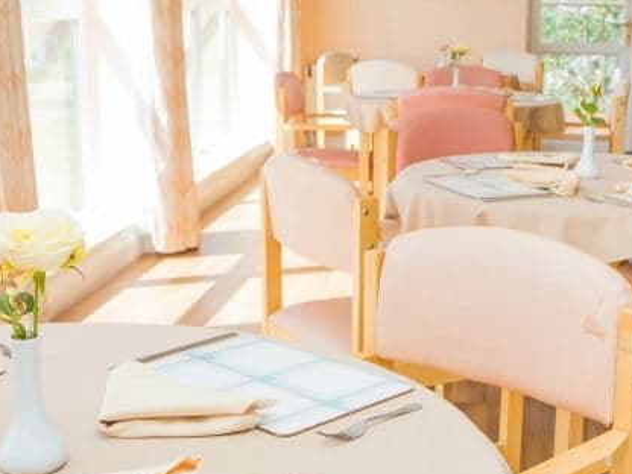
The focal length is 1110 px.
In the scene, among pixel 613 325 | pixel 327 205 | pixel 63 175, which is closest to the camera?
pixel 613 325

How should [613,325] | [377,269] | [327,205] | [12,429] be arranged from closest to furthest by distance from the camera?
[12,429], [613,325], [377,269], [327,205]

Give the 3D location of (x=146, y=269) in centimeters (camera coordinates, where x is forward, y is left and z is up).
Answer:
(512, 78, -15)

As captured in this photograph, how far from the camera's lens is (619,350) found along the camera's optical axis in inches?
58.1

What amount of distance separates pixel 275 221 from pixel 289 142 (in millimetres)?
3279

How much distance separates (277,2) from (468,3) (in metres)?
1.70

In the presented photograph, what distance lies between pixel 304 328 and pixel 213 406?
1.36 m

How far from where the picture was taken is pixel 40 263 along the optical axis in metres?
1.12

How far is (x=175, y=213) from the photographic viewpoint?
17.6 ft

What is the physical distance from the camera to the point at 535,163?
11.2 ft

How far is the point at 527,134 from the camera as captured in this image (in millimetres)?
5697

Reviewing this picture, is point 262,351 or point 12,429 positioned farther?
point 262,351

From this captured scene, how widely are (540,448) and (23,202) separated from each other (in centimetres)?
176

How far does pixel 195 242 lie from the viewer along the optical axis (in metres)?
5.52

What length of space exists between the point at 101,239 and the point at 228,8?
3.38 metres

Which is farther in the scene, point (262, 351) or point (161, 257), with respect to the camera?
point (161, 257)

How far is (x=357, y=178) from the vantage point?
537 cm

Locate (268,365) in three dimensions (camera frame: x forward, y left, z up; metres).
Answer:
(1.52, 0.07, -0.18)

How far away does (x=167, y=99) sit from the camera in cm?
518

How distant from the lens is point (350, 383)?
144 cm

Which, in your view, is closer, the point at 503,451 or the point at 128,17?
the point at 503,451

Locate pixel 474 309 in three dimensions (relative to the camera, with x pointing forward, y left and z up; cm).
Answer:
(172, -25, -11)

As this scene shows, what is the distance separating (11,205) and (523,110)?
9.92 ft
